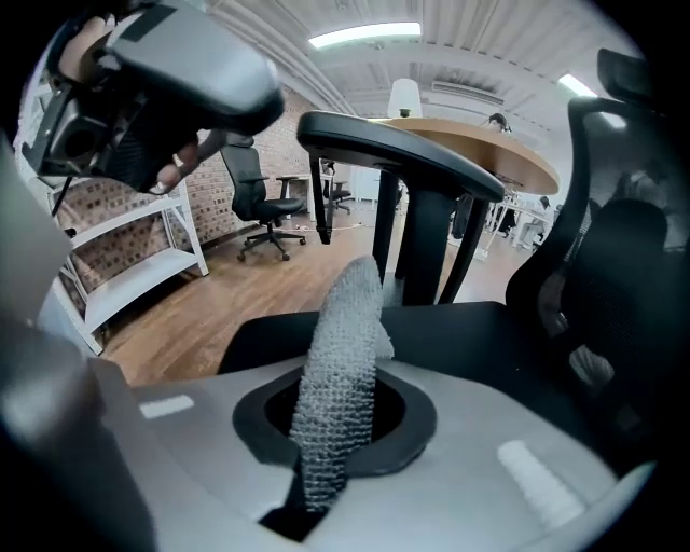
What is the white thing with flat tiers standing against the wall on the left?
A shelving rack
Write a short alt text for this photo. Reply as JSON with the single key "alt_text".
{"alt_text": "Fisheye view from a gripper in an office with black chairs, a round-edged wooden table and a white shelf on a wooden floor."}
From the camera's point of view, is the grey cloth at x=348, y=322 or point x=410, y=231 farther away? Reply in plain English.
Looking at point x=410, y=231 and the grey cloth at x=348, y=322, the one further back is point x=410, y=231.
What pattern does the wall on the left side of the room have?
It has a brick pattern in mixed brownish and pale tones.
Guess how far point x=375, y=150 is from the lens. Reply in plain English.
In this image, the depth of point x=375, y=150 is roughly 4.1 in.
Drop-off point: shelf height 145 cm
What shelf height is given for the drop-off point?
145 cm
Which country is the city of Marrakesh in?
Marrakesh is in Morocco.
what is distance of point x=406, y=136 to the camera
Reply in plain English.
In camera coordinates, point x=406, y=136 has a depth of 4.0 in.
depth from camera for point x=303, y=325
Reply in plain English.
The estimated depth of point x=303, y=325 from the camera is 5.9 in.
